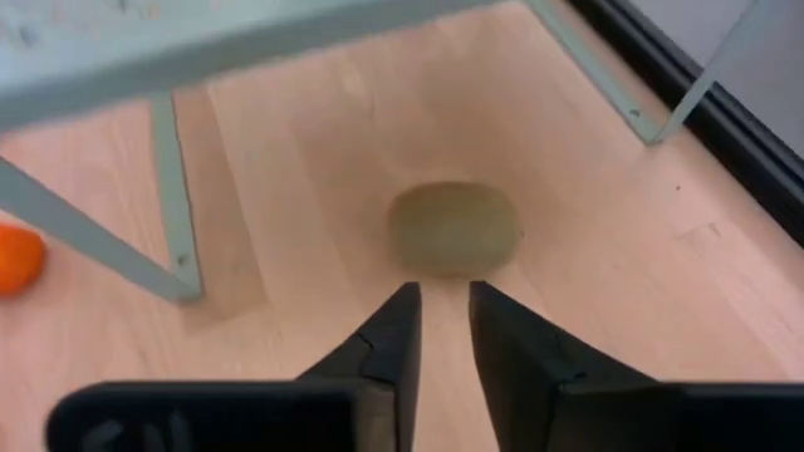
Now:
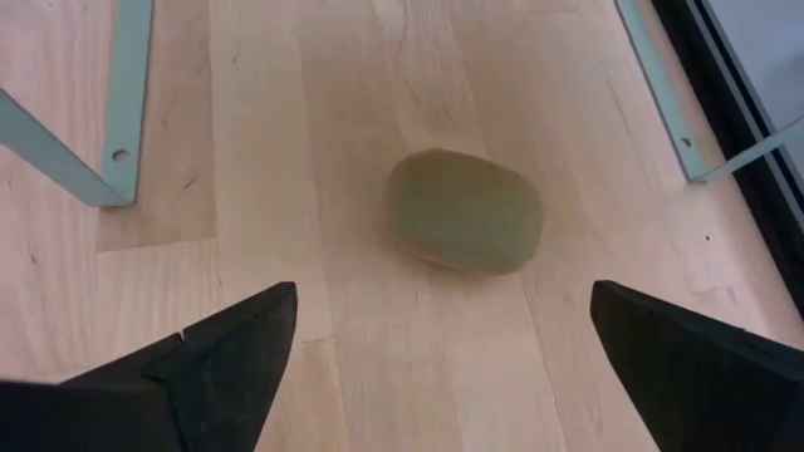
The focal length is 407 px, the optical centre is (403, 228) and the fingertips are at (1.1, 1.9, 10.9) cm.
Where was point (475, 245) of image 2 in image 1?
[470, 251]
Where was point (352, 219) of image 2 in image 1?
[370, 258]
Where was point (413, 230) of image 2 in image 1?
[419, 253]
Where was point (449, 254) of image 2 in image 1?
[452, 264]
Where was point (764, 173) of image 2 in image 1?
[708, 117]
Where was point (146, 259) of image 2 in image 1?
[221, 332]
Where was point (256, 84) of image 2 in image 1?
[269, 177]
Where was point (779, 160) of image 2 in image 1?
[715, 101]
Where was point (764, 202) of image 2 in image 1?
[716, 143]
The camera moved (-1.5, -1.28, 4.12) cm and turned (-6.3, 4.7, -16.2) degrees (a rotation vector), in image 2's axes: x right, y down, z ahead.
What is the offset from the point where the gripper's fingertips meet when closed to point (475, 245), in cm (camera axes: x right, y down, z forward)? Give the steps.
Same point in image 1: (470, 251)
Lens distortion: small
With the camera's turn undone = (470, 251) rotated by (6.3, -4.7, 16.2) degrees = (434, 220)
Parallax in x = 434 - 475 = -41 px
Pixels from centre = 434 - 403 = 31 px
Depth = (focal length × move right - pixels from centre × move ahead) / parallax = (407 × (-1.5) - 31 × 4.12) / (-41) = (-610.5 - 127.72) / (-41) = -738.22 / (-41) = 18.0 cm
Right of the camera = (x - centre x) × depth / focal length = (475 - 403) × 18.0 / 407 = 3.2 cm
Down from the camera = (y - centre y) × depth / focal length = (245 - 228) × 18.0 / 407 = 0.8 cm
From the fingertips = (right, down, depth) - fingertips = (3.2, 0.8, 18.0) - (1.1, 1.9, 10.9) = (2.1, -1.1, 7.1) cm
Between the fingers? no
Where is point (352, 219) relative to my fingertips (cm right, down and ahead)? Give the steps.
Same point in image 1: (370, 258)
Lens distortion: small
With the camera's turn undone = (370, 258) rotated by (6.3, -4.7, 16.2) degrees = (336, 199)
Parallax in y = 199 - 219 = -20 px
Pixels from centre = 199 - 228 = -29 px
Depth = (focal length × move down - pixels from centre × move ahead) / parallax = (407 × (-1.28) - (-29) × 4.12) / (-20) = (-520.96 - (-119.48)) / (-20) = -401.48 / (-20) = 20.1 cm
Right of the camera = (x - centre x) × depth / focal length = (352 - 403) × 20.1 / 407 = -2.5 cm
Down from the camera = (y - centre y) × depth / focal length = (219 - 228) × 20.1 / 407 = -0.4 cm
From the fingertips = (right, down, depth) - fingertips = (-2.5, -0.4, 20.1) - (1.1, 1.9, 10.9) = (-3.6, -2.3, 9.2) cm
Between the fingers? no
